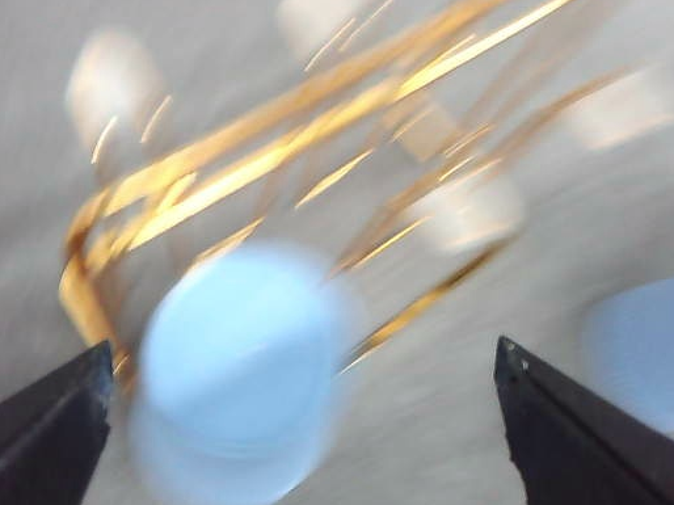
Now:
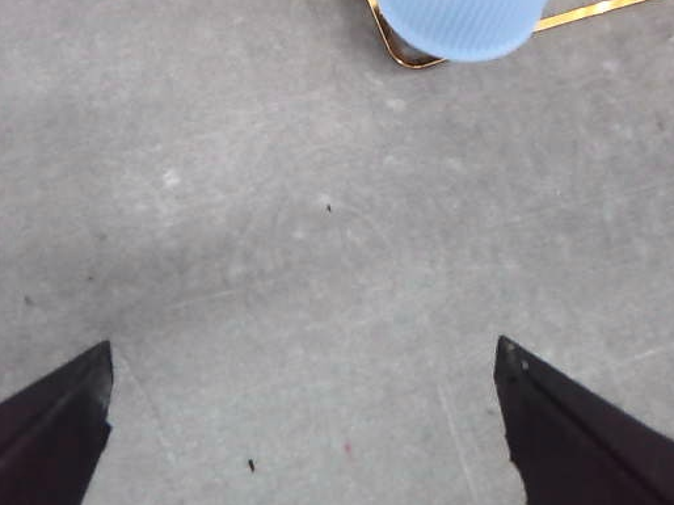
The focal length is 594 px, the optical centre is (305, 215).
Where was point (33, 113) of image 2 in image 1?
out of view
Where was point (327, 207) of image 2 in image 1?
out of view
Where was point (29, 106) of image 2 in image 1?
out of view
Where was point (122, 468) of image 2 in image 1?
out of view
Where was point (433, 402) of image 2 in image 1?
out of view
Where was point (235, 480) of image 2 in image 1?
out of view
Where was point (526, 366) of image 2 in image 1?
on the gripper
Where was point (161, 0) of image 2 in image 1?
out of view
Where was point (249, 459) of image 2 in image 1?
out of view
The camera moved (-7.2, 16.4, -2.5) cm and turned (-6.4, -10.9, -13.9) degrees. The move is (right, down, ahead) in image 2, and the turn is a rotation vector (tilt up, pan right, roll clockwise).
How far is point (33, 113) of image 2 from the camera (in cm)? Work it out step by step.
Same point in image 1: out of view, so can't triangulate
Depth ~ 30.0 cm
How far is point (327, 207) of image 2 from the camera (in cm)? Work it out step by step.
Same point in image 1: out of view, so can't triangulate
Depth ~ 30.2 cm
